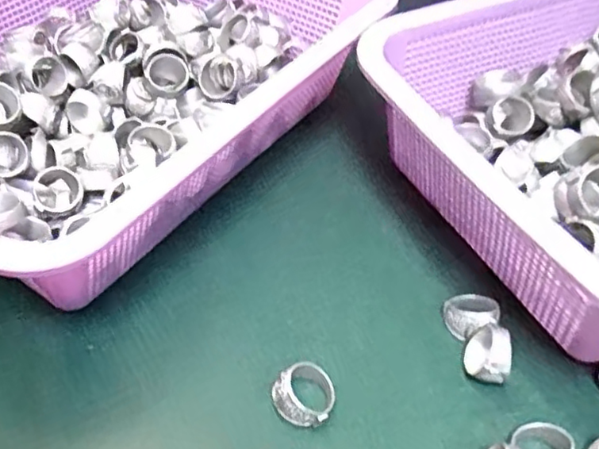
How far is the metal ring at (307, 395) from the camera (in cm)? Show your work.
Edges: (304, 361), (304, 429)
Real size ≈ 3.1 cm
Apparent size = 429 - 361 = 68 px
Focal length ≈ 630 px
Distance = focal length · real size / apparent size = 630 · 3.1 / 68 = 28.7 cm
